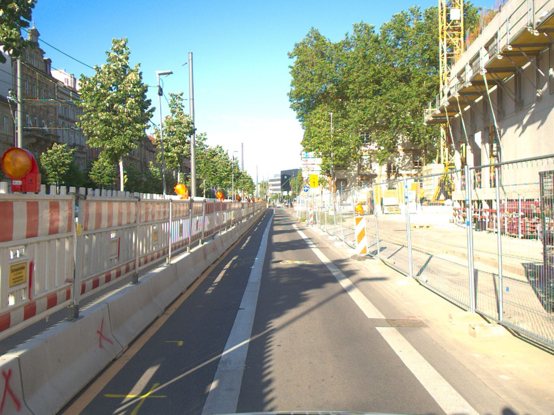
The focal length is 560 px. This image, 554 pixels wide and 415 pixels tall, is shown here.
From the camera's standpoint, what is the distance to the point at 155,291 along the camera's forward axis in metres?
7.82

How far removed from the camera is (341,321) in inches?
294

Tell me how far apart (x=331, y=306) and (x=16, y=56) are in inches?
236

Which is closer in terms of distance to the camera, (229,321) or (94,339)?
(94,339)

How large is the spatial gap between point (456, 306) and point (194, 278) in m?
4.97

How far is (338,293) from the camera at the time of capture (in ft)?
31.8

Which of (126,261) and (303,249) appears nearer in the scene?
(126,261)

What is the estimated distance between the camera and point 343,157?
233ft

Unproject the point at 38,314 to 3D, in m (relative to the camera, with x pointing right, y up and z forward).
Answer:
(-1.72, -0.74, 4.08)

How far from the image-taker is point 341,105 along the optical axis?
6814cm

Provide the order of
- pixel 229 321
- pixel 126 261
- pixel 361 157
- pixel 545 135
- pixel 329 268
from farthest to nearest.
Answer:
pixel 361 157 > pixel 545 135 > pixel 329 268 > pixel 229 321 > pixel 126 261

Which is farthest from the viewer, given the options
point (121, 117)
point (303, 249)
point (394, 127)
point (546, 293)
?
point (394, 127)

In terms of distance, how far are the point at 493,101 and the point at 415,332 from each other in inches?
1107

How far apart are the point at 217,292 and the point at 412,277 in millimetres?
3819

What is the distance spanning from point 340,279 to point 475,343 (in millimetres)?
5260

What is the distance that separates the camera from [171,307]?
829 cm

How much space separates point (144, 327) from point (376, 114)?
60.7m

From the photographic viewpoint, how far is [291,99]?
70210 millimetres

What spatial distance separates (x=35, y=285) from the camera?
4.02 meters

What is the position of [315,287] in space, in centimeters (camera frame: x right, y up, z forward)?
(74, -144, 1055)

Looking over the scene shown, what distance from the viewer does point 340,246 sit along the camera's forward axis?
68.7 ft

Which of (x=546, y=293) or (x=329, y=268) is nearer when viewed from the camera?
(x=546, y=293)

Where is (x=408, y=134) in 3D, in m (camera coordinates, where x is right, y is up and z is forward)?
(16.96, 8.97, 71.83)
